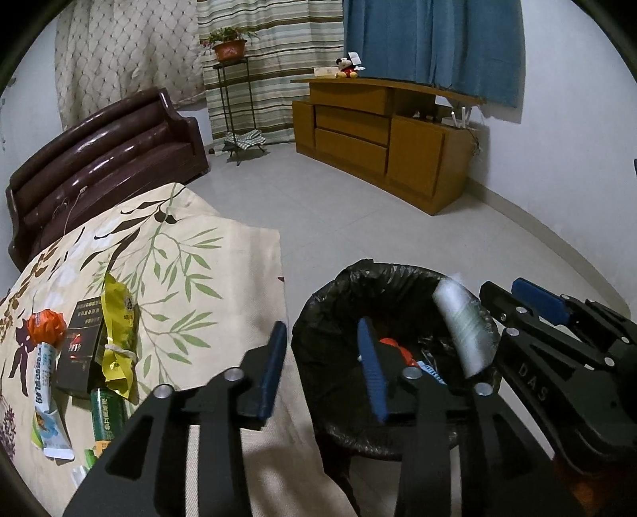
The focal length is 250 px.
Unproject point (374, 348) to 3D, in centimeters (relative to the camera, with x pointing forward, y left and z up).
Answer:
(9.3, -2.1, -3.2)

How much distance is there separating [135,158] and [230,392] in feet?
7.732

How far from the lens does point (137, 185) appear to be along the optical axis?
1.330 metres

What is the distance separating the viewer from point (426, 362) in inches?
12.74

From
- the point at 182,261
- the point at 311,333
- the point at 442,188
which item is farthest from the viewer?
the point at 442,188

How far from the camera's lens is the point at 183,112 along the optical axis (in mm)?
1803

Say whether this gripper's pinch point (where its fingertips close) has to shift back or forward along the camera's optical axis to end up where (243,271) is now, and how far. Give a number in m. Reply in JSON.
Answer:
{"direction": "forward", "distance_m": 0.057}

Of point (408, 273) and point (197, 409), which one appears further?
point (408, 273)

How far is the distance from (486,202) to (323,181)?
113.4 cm

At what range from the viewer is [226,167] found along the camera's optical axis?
1892mm

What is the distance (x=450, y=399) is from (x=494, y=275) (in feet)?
3.735

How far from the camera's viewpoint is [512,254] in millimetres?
1007

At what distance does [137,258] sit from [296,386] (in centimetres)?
20.2

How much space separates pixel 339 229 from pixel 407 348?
0.904 m

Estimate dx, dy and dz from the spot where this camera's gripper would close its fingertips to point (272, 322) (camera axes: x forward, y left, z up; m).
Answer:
(0.046, 0.036, -0.006)

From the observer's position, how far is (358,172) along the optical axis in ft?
5.014

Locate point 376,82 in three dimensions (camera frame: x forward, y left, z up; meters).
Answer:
(0.963, -0.277, 0.943)

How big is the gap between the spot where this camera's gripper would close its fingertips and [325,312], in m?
0.176

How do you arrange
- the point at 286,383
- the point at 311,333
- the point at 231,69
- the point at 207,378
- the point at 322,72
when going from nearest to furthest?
the point at 207,378 → the point at 286,383 → the point at 311,333 → the point at 322,72 → the point at 231,69

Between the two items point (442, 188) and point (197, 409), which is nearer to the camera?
point (197, 409)

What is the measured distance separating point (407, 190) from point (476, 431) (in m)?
1.392

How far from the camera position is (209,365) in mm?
126

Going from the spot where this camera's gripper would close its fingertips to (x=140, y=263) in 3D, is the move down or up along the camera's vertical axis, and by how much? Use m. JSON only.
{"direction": "up", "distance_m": 0.039}

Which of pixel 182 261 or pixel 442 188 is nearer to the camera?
pixel 182 261

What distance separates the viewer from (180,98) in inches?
66.22

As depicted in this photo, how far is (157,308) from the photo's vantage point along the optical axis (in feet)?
0.514

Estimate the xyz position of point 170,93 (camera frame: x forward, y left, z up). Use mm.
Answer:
(1584, 1492, 1714)
